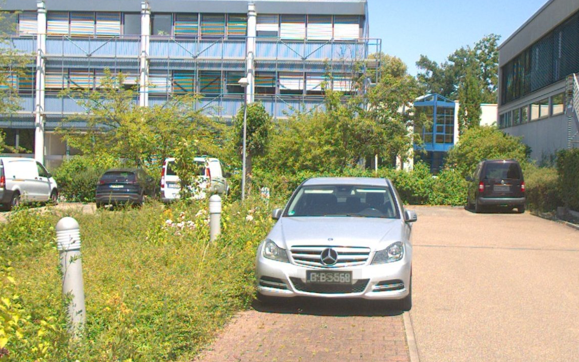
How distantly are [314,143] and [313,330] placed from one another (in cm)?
2785

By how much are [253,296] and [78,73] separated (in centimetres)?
3970

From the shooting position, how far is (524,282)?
11.7 m

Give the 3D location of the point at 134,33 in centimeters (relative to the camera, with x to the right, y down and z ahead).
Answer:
(-924, -839, 4886)

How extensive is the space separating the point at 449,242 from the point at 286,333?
432 inches

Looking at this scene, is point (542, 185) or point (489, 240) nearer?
point (489, 240)

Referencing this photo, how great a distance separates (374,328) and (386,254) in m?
1.08

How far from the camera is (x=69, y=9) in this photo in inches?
1835

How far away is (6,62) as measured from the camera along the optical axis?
40.3 m

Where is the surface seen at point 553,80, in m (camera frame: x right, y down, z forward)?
(13.02, -4.69, 39.95)

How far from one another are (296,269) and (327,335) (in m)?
1.20

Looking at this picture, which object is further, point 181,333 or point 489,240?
point 489,240

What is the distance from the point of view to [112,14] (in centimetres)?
4662

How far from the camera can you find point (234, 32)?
5188cm

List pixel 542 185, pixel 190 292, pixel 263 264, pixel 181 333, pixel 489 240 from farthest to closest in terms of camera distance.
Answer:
pixel 542 185
pixel 489 240
pixel 263 264
pixel 190 292
pixel 181 333

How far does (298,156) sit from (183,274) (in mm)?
27220

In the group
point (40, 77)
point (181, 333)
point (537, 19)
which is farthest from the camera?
point (40, 77)

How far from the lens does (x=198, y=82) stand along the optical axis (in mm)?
46096

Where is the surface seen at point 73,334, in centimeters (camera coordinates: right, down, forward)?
(-130, 88, 498)

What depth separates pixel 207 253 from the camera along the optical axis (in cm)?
973

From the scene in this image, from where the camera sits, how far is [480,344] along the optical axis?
7494mm

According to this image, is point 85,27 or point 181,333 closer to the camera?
point 181,333

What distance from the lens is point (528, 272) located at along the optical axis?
12.9 m
